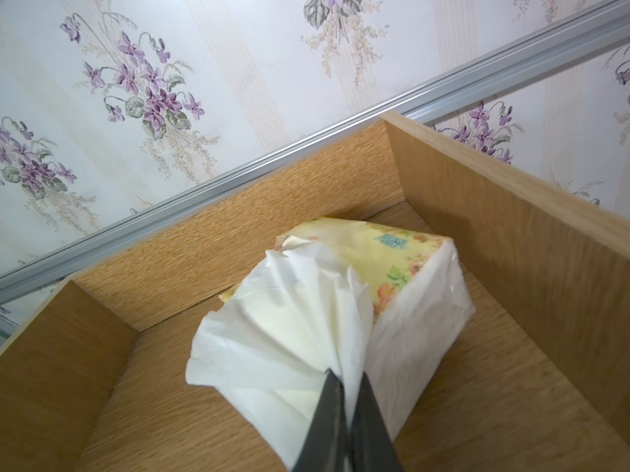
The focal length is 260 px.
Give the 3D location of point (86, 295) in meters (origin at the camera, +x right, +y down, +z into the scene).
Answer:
(-0.201, 0.050, 0.256)

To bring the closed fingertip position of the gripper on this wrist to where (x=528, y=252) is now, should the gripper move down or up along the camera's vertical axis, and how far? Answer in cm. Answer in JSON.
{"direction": "up", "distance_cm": 4.4}

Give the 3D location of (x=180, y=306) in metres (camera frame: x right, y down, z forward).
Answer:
(-0.133, 0.066, 0.282)

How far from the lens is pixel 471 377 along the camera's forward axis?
0.403ft

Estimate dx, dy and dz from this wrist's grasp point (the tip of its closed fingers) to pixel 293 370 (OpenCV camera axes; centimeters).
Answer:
(-1.7, -0.5, 0.1)

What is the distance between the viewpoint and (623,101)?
0.914 ft

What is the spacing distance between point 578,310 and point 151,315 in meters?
0.33

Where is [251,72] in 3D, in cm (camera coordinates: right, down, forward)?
(-7.0, -17.3, 30.7)

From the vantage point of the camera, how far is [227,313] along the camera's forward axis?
0.12 meters

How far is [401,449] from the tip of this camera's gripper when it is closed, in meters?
0.06

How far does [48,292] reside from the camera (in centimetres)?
48.8

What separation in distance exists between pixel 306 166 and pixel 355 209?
6.0 cm

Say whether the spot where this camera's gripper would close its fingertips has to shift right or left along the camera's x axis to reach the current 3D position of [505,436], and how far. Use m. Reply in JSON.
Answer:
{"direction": "right", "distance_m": 0.069}

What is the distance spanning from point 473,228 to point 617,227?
0.07 meters

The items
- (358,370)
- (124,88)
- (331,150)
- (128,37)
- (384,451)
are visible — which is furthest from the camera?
(124,88)

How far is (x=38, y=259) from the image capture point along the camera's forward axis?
1.525ft

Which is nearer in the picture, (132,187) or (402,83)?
(402,83)

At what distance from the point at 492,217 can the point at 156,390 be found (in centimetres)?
25.9

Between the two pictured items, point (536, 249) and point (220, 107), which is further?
point (220, 107)

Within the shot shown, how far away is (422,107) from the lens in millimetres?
294

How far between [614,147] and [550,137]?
0.295 ft

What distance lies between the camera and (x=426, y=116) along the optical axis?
0.29m

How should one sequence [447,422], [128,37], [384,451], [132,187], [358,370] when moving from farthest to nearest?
[132,187] → [128,37] → [447,422] → [358,370] → [384,451]

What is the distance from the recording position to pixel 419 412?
12.3 cm

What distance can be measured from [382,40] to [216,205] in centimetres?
24.2

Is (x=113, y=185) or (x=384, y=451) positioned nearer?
(x=384, y=451)

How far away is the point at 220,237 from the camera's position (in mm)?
252
